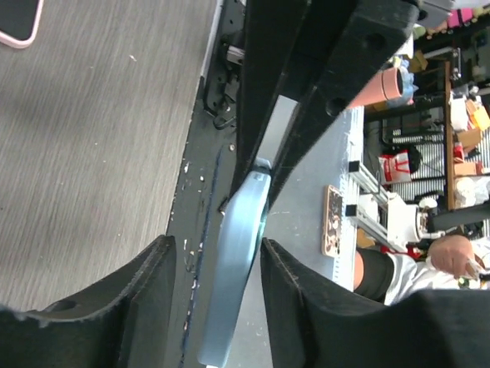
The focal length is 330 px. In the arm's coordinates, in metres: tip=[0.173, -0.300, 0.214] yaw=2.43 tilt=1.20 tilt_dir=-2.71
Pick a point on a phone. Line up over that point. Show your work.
Phone: at (10, 21)
Where the gripper would land: (51, 243)
Gap right in the picture ≈ -0.049 m
Gap up in the picture ≈ 0.175 m
Picture right, in the arm's axes = (cos(yaw), sin(yaw)) = (cos(2.43), sin(2.43)) = (-0.757, 0.653)
Picture up, in the arm's axes = (-sin(yaw), cos(yaw)) = (-0.653, -0.757)
Move = gap right × picture right + gap up × picture up = -0.049 × (-0.757, 0.653) + 0.175 × (-0.653, -0.757) = (-0.077, -0.164) m
Target = tip + move = (0.173, -0.300) + (-0.077, -0.164) = (0.096, -0.464) m
Distance to move = √((-0.077)² + (-0.164)²) = 0.181 m
Lined up to begin with (within 0.02 m)? 0.181 ≥ 0.02, so no
